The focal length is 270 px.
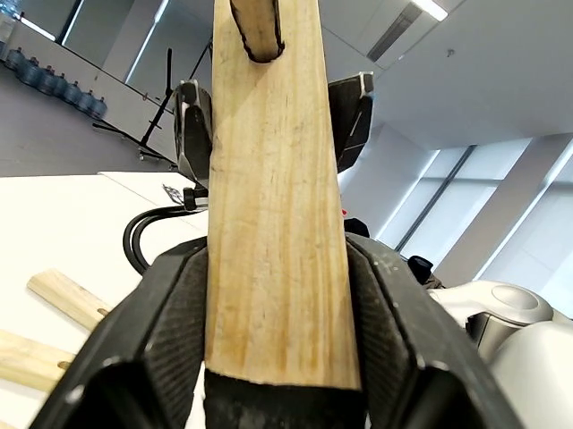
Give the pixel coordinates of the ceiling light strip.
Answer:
(432, 8)

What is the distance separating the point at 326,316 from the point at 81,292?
1.395 ft

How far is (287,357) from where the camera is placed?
68 millimetres

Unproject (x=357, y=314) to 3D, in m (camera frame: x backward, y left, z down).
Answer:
(-0.072, -0.019, 0.023)

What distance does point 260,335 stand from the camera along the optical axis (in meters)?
0.07

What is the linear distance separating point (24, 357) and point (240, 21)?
34.7 centimetres

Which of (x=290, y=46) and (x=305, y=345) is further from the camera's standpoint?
(x=290, y=46)

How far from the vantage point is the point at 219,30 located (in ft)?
0.35

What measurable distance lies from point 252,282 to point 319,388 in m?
0.03

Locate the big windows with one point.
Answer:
(473, 201)

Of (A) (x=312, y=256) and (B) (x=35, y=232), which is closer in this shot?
(A) (x=312, y=256)

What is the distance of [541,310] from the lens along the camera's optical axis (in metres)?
0.26

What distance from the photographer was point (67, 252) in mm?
444

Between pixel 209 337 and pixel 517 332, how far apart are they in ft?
0.97

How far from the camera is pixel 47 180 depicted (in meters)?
0.60

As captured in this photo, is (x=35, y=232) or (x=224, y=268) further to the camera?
(x=35, y=232)

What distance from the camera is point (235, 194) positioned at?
0.274 ft

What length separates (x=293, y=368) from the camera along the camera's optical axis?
2.65 inches

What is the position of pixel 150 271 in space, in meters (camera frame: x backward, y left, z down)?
(-0.071, 0.035, 0.011)
